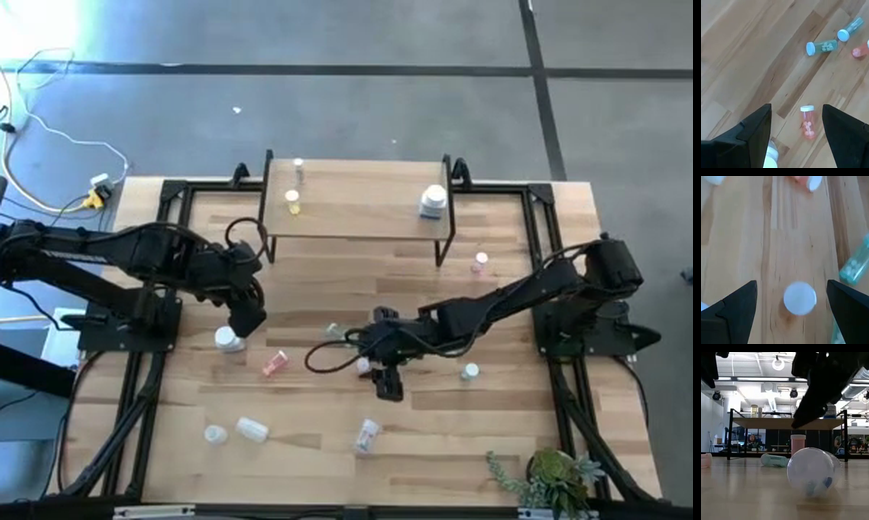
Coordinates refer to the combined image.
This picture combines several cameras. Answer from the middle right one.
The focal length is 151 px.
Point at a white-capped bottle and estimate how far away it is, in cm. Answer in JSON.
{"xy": [800, 298], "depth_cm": 12.5}
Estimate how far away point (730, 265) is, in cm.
20.8
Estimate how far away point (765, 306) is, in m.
0.184
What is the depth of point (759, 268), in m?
0.201
